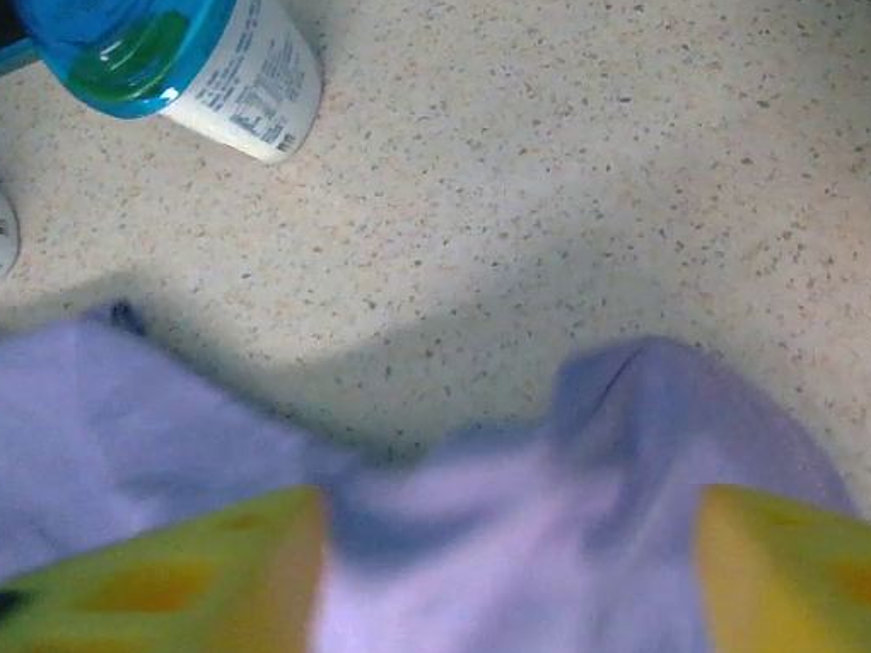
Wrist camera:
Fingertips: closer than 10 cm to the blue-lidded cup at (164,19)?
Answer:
No.
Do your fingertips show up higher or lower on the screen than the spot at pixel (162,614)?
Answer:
Higher.
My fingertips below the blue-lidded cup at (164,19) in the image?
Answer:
Yes.
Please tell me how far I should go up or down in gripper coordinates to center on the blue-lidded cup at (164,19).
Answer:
Up 4.8 cm.
